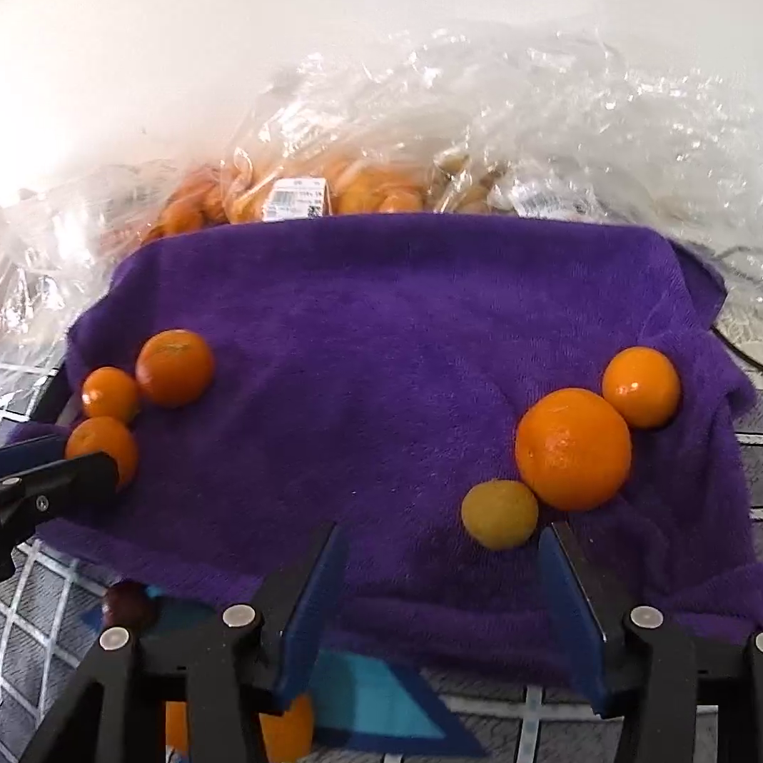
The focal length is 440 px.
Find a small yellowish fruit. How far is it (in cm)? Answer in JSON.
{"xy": [499, 514], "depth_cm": 13.9}
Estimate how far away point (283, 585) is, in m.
0.082
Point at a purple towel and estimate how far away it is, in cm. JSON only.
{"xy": [377, 335], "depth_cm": 21.5}
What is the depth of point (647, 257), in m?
0.203
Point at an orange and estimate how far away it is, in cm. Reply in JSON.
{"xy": [291, 727], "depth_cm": 10.3}
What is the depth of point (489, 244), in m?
0.225
